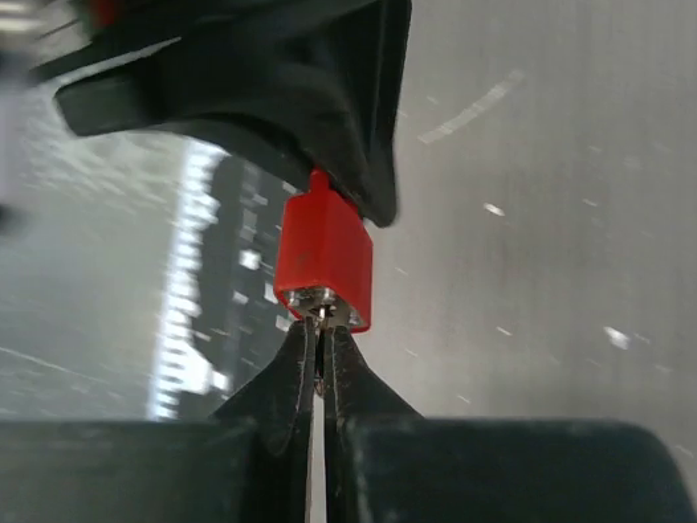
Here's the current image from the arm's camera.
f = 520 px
Question: Seen from the camera, which is farther off, pixel (333,204) or pixel (127,303)?
Answer: pixel (127,303)

Question: What depth does the camera see pixel (292,15) at?
Answer: 0.090 meters

Question: distance from camera to pixel (85,146)?
Answer: 0.490 meters

Question: how far behind pixel (484,176), depth-wise, is pixel (96,354)?
Answer: 0.086 meters

Question: For this image, determine the depth of pixel (693,468).
Answer: 0.282 meters

Question: Distance of pixel (292,15) relative to pixel (96,354)?
Answer: 0.424 meters

Question: Using depth, how far is pixel (333,204) from pixel (693,468)?
Answer: 0.266 meters

Question: Give me the direct distance from pixel (85,146) to pixel (484,176).
Answer: 0.373 meters

